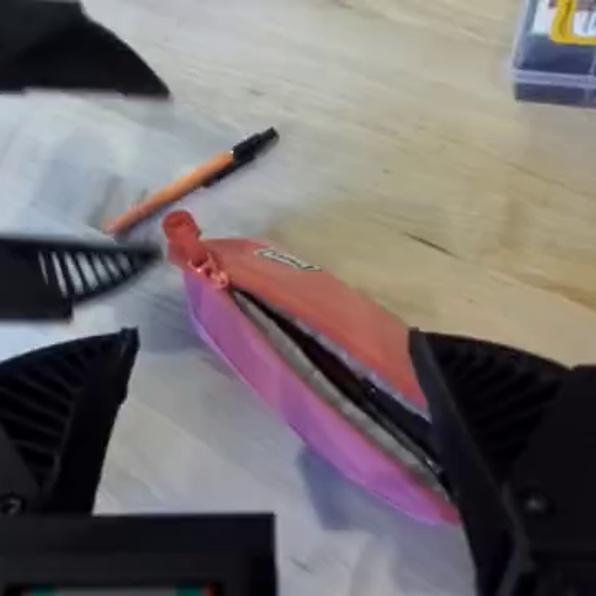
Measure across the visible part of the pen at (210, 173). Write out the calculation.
True span ~ 14.8 cm
Opposite edges: (109, 234), (277, 133)
Span in the image = sqrt((277 - 109)**2 + (234 - 133)**2) = 196 px
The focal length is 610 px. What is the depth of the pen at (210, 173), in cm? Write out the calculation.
Depth = focal length * true span / span in the image = 610 * 14.8 / 196 = 46.1 cm
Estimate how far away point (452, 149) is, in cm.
39.1
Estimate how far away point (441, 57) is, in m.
0.409
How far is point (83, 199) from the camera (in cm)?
48.6
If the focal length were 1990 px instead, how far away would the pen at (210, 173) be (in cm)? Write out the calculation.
Depth = focal length * true span / span in the image = 1990 * 14.8 / 196 = 150.3 cm
